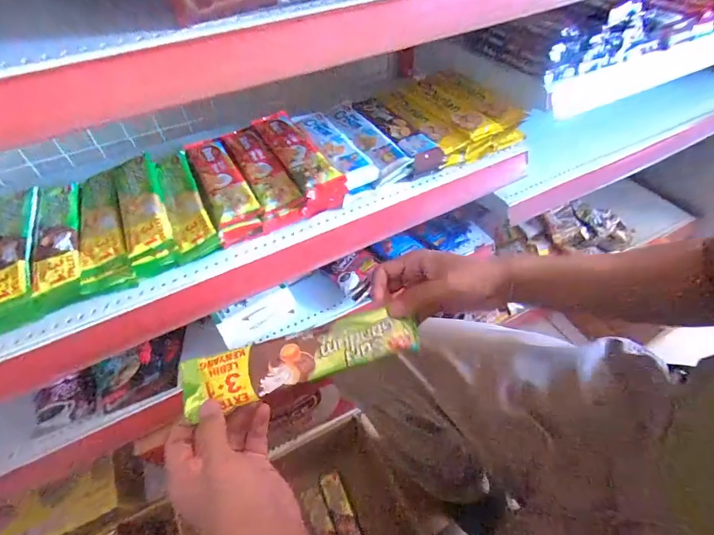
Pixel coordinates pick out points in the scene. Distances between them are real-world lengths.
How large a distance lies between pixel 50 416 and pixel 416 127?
0.68 metres

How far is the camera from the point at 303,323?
0.64 m

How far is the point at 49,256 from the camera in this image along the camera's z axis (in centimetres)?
42.4

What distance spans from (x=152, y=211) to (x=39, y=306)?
0.15 m

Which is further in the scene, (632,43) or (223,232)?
(632,43)

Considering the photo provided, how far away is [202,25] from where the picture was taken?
0.29 metres

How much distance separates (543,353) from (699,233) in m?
1.14

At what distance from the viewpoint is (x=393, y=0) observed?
329mm

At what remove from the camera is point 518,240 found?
1066 millimetres

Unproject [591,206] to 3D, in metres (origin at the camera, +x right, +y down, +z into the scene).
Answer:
(0.711, -0.185, 1.119)

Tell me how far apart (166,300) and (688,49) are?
2.908 ft

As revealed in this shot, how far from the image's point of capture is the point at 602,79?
0.56 m

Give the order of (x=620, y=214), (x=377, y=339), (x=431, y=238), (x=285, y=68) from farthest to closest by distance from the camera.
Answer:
(x=620, y=214) > (x=431, y=238) > (x=285, y=68) > (x=377, y=339)

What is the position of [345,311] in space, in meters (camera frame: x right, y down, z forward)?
(-0.020, 0.077, 0.644)

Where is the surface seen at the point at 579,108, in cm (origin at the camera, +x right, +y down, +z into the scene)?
(35.8, -25.6, 59.1)

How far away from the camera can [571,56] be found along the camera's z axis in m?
0.51

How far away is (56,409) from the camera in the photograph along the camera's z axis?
0.54 metres

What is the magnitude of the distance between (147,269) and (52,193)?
204 millimetres

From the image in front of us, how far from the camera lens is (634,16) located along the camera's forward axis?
0.51 m

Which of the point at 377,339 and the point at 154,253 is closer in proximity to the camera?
the point at 377,339

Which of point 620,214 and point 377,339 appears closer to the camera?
point 377,339

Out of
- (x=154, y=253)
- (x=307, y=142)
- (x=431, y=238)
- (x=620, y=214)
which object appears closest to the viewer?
(x=154, y=253)

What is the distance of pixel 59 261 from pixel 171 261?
11.6cm
